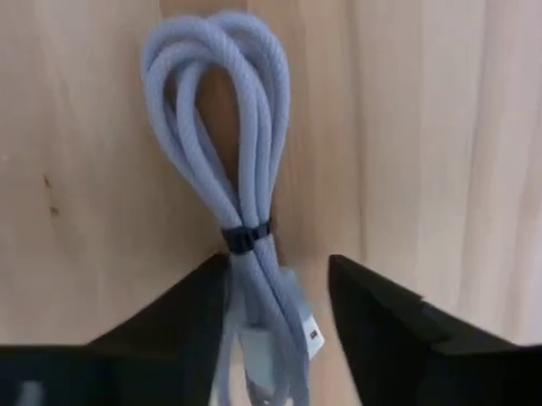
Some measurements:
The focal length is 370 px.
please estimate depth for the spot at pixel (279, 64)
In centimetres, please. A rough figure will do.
8 centimetres.
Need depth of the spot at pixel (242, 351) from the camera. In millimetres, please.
110 millimetres.
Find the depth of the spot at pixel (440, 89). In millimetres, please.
111 millimetres.
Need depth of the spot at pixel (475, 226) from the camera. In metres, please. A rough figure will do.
0.13 metres.
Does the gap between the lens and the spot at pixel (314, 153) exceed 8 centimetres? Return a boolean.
True
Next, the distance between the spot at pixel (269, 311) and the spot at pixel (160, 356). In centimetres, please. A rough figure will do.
6 centimetres.
